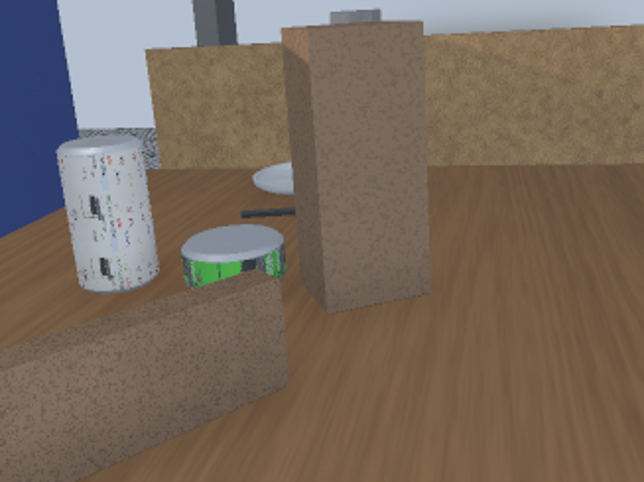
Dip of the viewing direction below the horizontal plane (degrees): 19
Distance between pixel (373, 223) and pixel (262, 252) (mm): 102
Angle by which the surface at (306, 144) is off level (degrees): 90
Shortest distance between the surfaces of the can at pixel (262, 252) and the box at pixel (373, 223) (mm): 17
